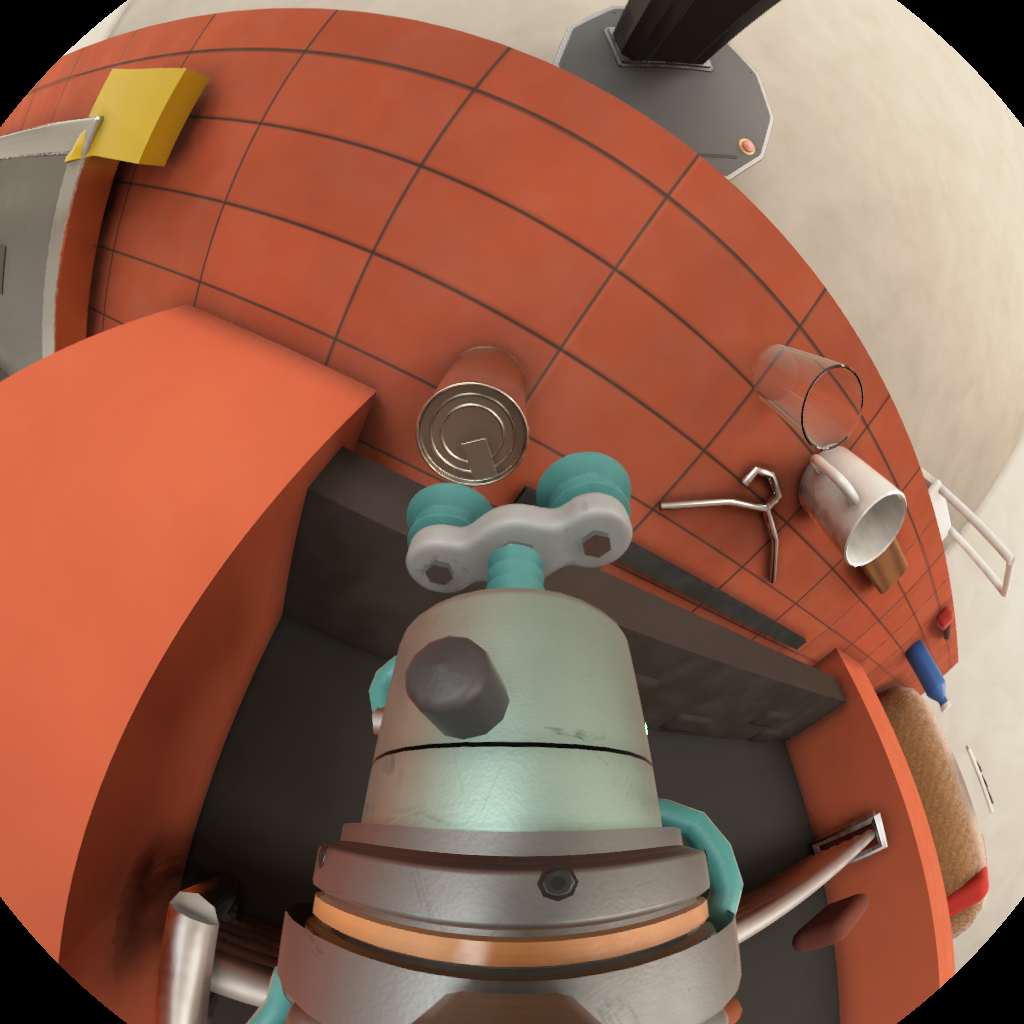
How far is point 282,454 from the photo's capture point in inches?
7.13

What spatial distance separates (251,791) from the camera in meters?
0.172

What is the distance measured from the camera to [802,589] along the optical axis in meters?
0.428

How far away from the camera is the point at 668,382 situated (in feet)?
0.929

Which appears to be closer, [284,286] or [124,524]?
[124,524]

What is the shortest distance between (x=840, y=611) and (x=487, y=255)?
0.704 m

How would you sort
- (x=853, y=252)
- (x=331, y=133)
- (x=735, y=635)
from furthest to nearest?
(x=853, y=252), (x=735, y=635), (x=331, y=133)

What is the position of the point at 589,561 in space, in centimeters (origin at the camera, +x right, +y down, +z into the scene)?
(2.3, 1.5, 11.4)

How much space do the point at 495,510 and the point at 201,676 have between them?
0.505 ft

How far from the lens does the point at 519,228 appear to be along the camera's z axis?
22.0 centimetres

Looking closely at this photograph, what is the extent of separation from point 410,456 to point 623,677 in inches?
11.65

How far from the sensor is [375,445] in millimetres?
319

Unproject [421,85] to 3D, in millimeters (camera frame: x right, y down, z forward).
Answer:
(-65, -304, 147)

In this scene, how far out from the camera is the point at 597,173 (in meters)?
0.192

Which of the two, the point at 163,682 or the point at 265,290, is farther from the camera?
the point at 265,290

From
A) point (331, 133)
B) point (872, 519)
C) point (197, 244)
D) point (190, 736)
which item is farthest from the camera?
point (872, 519)

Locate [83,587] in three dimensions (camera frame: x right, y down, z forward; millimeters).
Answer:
(-150, 26, 73)

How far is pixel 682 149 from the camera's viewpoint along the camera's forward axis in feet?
0.565

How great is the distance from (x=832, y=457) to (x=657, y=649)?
0.860 ft

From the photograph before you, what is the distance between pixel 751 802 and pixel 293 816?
587mm

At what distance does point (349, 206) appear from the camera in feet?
0.667

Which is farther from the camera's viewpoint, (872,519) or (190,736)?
(872,519)

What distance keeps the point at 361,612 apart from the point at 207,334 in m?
0.260
